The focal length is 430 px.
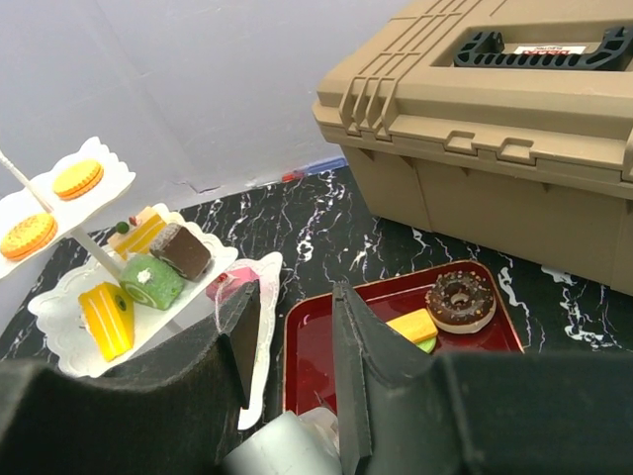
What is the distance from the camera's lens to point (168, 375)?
69mm

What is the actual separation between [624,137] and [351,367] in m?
0.315

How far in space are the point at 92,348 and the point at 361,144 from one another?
343 mm

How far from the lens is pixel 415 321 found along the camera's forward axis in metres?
0.450

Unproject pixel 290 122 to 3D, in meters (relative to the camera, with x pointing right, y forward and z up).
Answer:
(-0.044, 0.717, 0.192)

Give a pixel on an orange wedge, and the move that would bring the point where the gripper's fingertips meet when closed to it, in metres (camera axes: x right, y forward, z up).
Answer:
[410, 325], offset (0.107, 0.300, -0.073)

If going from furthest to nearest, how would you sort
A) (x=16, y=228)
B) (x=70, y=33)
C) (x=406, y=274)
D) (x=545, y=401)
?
(x=70, y=33) → (x=406, y=274) → (x=16, y=228) → (x=545, y=401)

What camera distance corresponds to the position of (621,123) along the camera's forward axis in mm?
290

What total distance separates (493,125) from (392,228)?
248 mm

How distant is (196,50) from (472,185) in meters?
0.465

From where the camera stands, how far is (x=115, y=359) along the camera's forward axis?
0.404 m

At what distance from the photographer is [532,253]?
17.86 inches

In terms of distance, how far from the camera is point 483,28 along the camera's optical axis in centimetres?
42.9

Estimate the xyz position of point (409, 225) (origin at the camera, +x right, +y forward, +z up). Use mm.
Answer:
(123, 564, 16)

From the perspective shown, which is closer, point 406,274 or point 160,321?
point 160,321

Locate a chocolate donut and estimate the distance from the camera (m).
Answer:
(460, 300), 0.447 m

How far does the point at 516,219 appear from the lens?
0.426 metres

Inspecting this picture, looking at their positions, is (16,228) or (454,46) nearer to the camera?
(16,228)

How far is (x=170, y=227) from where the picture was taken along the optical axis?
16.85 inches
